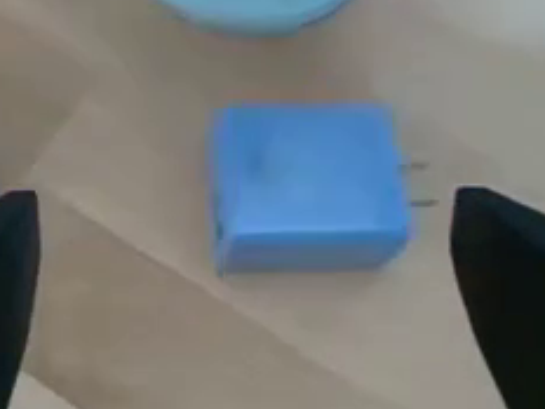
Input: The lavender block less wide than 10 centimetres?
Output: Yes.
